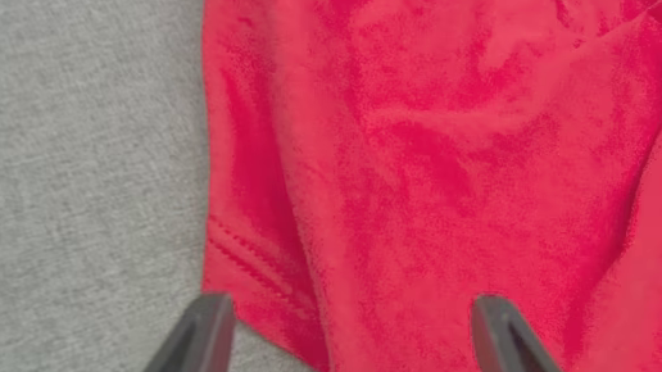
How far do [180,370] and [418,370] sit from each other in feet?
0.268

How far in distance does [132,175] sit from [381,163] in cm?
7.0

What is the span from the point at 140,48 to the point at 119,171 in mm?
51

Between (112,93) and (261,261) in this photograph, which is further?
(112,93)

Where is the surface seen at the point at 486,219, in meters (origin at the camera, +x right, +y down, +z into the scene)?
(0.046, 0.010, 0.184)

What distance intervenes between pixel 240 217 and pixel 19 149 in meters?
0.067

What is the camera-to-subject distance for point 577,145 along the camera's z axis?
20.5cm

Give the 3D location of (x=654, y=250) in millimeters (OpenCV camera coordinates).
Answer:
(97, 19, 182)

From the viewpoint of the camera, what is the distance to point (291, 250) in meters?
0.170

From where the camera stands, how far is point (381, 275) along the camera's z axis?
165 millimetres

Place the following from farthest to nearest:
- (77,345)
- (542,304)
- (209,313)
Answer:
(542,304) > (77,345) > (209,313)

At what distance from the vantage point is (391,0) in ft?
0.723

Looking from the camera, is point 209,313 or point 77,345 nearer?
point 209,313

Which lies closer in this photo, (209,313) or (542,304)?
(209,313)

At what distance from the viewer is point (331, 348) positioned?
148 millimetres

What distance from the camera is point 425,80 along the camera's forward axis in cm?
20.7

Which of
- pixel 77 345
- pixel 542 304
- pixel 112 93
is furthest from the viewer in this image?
pixel 112 93

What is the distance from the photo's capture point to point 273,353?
15.8 cm

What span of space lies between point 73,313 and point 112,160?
48mm

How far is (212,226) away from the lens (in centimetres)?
17.1

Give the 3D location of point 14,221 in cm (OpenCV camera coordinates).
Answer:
(-8.3, 1.0, 17.1)

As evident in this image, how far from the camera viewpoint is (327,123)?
17.8 centimetres

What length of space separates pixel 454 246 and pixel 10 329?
0.116m
